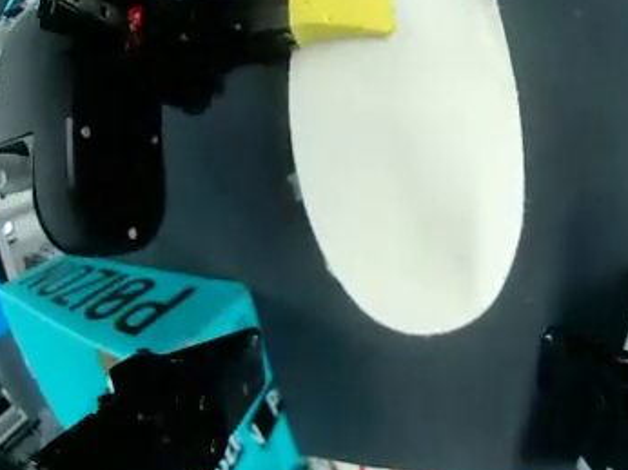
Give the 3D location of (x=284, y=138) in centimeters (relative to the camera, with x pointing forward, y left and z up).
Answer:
(33.5, 2.8, 8.4)

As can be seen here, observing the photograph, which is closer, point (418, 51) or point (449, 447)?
point (418, 51)

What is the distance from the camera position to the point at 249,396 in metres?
0.103

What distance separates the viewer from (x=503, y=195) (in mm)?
124

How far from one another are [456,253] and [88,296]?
1.408ft

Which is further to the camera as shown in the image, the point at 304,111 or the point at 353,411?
the point at 353,411

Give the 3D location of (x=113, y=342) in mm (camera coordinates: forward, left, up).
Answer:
(309, 188, -99)

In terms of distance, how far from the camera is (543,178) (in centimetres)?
26.0

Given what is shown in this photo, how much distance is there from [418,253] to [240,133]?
26.3 centimetres

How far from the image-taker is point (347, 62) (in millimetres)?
127

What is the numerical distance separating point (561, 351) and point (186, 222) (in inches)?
15.59

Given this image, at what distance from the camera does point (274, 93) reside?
1.062 ft

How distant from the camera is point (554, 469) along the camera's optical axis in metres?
0.351

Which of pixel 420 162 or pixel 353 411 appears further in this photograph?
pixel 353 411

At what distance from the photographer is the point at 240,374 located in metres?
0.096

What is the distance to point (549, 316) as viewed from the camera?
0.295 m

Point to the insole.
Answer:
(416, 84)

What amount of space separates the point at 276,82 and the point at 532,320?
315mm
